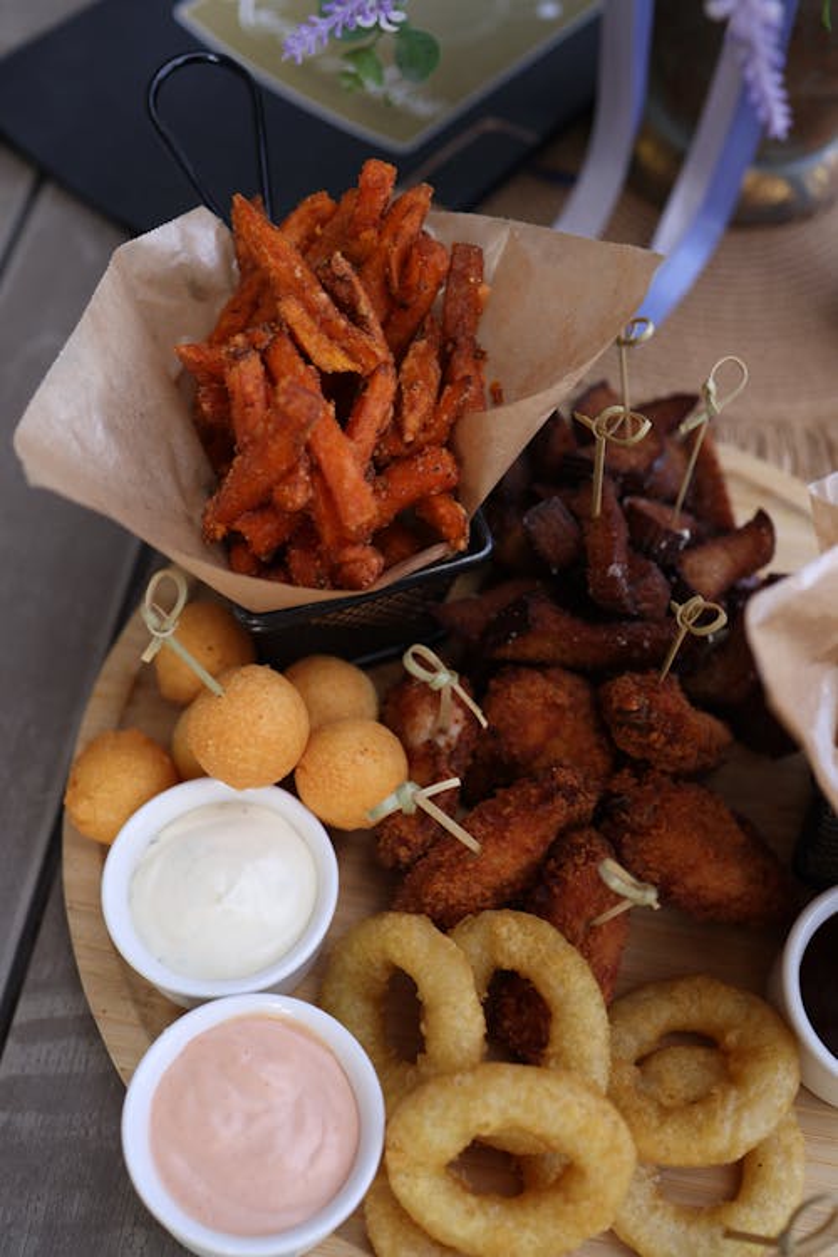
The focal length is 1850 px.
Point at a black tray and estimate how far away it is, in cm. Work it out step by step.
Position in the image: (367, 615)
Edges: (260, 656), (488, 555)
Apparent size = sqrt((488 - 260)^2 + (656 - 555)^2) = 249 px
Actual size: about 7.4 cm
Distance = focal length * actual size / apparent size = 1850 * 7.4 / 249 = 55.0 cm
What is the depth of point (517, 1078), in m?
0.459
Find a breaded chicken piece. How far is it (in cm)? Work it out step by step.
Position in the image: (574, 919)
Edges: (513, 1056), (602, 837)
Apparent size = sqrt((602 - 513)^2 + (1056 - 837)^2) = 236 px
Actual size: about 6.5 cm
Distance = focal length * actual size / apparent size = 1850 * 6.5 / 236 = 51.0 cm
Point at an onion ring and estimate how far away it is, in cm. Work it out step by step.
Position in the image: (723, 1101)
Edges: (652, 982), (748, 1150)
Apparent size = sqrt((748 - 652)^2 + (1150 - 982)^2) = 193 px
Actual size: about 5.1 cm
Distance = focal length * actual size / apparent size = 1850 * 5.1 / 193 = 48.9 cm
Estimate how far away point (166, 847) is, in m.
0.507
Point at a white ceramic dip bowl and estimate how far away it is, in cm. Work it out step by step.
Position in the image: (220, 889)
Edges: (103, 897), (336, 892)
Apparent size = sqrt((336 - 103)^2 + (897 - 892)^2) = 233 px
Actual size: about 6.3 cm
Distance = focal length * actual size / apparent size = 1850 * 6.3 / 233 = 50.0 cm
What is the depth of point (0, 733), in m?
0.583
